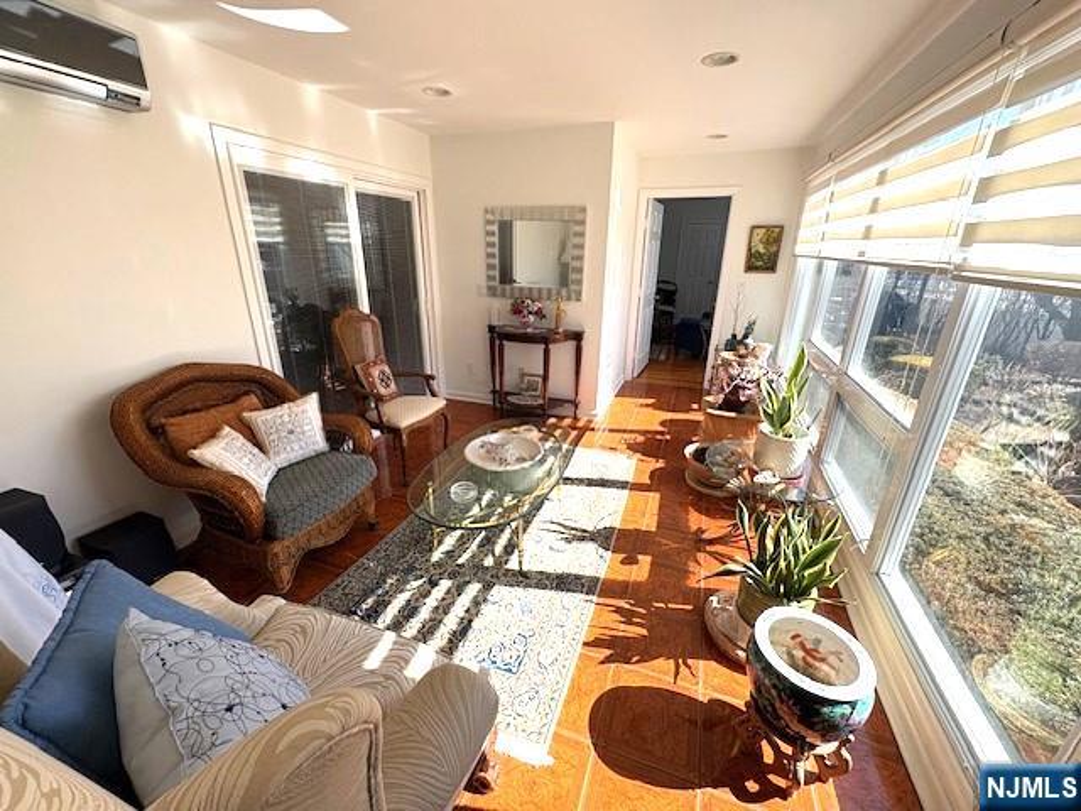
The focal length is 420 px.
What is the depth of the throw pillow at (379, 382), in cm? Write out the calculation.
Endpoints: (370, 360), (383, 400)
Physical span: about 28.6 cm
Span in the image = sqrt((383 - 370)^2 + (400 - 360)^2) = 42 px
Depth = focal length * physical span / span in the image = 420 * 28.6 / 42 = 286.0 cm
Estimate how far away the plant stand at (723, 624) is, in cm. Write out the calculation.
Endpoints: (712, 594), (743, 665)
Physical span: about 30.5 cm
Span in the image = sqrt((743 - 712)^2 + (665 - 594)^2) = 77 px
Depth = focal length * physical span / span in the image = 420 * 30.5 / 77 = 166.4 cm
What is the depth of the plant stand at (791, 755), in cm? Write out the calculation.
Endpoints: (735, 721), (851, 771)
Physical span: about 35.7 cm
Span in the image = sqrt((851 - 735)^2 + (771 - 721)^2) = 126 px
Depth = focal length * physical span / span in the image = 420 * 35.7 / 126 = 119.0 cm
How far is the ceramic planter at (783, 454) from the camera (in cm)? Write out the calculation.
Endpoints: (754, 446), (808, 456)
Physical span: about 27.6 cm
Span in the image = sqrt((808 - 754)^2 + (456 - 446)^2) = 55 px
Depth = focal length * physical span / span in the image = 420 * 27.6 / 55 = 210.8 cm
